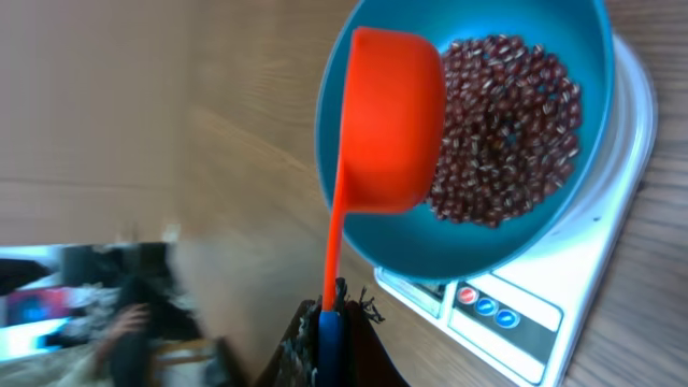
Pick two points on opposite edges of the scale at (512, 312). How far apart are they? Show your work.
True size ≈ 16.7 cm
Edge pixels: (453, 339), (651, 146)
Size in pixels = √((651 − 453)² + (339 − 146)²) = 277 px
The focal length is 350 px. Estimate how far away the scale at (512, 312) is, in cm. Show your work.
Distance from the camera = focal length × true size / size in pixels = 350 × 16.7 / 277 = 21.1 cm
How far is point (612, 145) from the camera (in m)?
0.161
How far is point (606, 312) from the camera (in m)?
0.192
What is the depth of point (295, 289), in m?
0.443
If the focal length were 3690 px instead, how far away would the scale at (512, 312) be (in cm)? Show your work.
Distance from the camera = focal length × true size / size in pixels = 3690 × 16.7 / 277 = 222.5 cm
